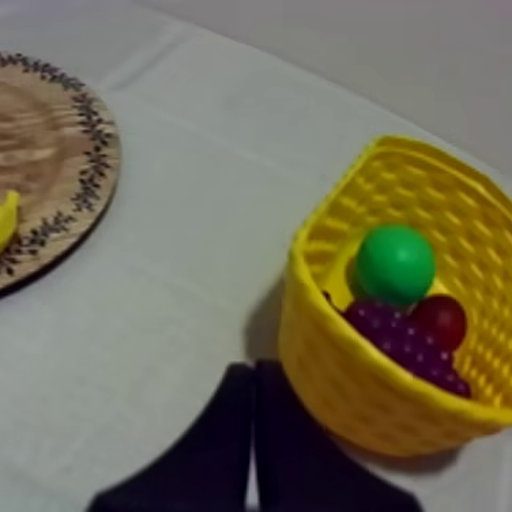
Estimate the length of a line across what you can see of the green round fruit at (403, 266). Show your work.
Actual size ≈ 6.1 cm
Endpoints: (357, 254), (435, 275)
Size in pixels = √((435 - 357)² + (275 - 254)²) = 81 px
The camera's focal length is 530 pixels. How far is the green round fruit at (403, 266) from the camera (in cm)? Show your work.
Depth = focal length · actual size / size in pixels = 530 · 6.1 / 81 = 39.9 cm
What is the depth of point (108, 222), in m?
0.374
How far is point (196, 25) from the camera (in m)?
0.600
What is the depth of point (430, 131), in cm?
61.0
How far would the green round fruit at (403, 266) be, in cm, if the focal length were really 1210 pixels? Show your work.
Depth = focal length · actual size / size in pixels = 1210 · 6.1 / 81 = 91.1 cm
